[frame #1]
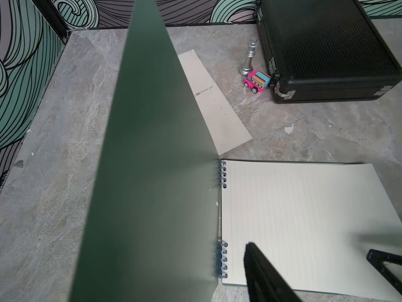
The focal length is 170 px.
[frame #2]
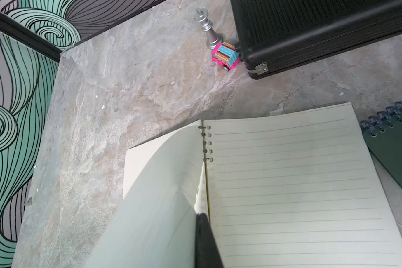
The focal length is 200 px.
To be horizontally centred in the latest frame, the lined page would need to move left.
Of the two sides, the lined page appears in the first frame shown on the right.
